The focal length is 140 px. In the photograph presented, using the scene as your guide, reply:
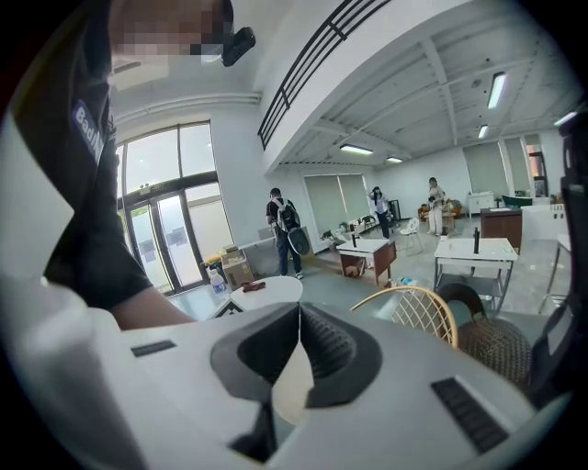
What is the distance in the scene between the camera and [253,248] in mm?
2910

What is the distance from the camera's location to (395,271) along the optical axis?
2106 mm

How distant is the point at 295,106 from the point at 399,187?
18.371ft

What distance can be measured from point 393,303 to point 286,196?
3484mm

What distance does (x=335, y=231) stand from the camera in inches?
193.26

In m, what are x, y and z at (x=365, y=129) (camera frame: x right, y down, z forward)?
(1.507, -2.356, 2.547)

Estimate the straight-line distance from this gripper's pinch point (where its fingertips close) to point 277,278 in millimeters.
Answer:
864

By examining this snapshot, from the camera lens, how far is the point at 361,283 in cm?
168.2

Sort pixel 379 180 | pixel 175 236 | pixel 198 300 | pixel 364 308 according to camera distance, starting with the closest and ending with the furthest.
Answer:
pixel 364 308
pixel 198 300
pixel 175 236
pixel 379 180

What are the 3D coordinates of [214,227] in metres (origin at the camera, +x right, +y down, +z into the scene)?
(-2.109, -0.154, 3.162)

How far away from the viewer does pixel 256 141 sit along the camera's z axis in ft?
11.11

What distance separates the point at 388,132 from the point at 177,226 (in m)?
5.71

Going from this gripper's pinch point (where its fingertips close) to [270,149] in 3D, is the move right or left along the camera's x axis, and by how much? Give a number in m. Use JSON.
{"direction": "left", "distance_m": 0.627}

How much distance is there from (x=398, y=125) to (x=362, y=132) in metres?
0.94

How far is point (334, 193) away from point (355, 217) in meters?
1.38

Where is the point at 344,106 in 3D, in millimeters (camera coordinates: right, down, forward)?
(756, -2077, 1744)

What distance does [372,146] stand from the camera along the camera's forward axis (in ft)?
11.20

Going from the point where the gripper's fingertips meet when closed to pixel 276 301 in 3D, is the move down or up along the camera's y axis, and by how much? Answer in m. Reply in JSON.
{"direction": "down", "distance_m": 0.283}

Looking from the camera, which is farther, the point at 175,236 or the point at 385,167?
the point at 385,167

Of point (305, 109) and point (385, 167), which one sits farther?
point (385, 167)

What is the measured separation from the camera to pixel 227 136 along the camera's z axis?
2997 mm

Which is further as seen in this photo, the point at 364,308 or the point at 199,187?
the point at 199,187

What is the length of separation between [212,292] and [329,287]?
241.2 cm

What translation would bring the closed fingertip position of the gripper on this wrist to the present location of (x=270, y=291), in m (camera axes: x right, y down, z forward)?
(-0.155, 0.280, 0.645)

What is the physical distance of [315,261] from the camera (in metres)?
3.48

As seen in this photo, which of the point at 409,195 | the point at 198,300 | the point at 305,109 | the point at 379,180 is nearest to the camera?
the point at 305,109

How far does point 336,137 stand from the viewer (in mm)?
2740
